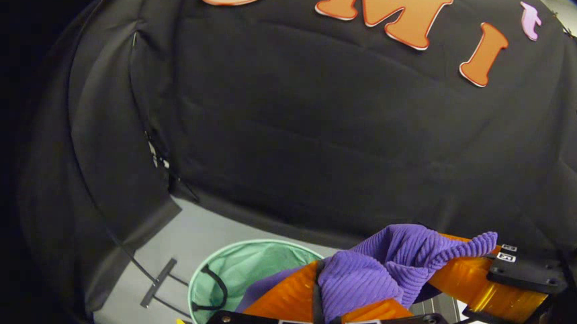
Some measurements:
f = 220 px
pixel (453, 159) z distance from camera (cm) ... 64.6
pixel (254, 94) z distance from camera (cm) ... 64.2
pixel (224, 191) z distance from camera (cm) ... 89.0
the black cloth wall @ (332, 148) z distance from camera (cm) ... 71.1
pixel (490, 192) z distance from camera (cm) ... 56.5
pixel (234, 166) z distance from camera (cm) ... 81.0
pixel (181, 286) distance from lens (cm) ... 53.4
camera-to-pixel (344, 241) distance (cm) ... 94.2
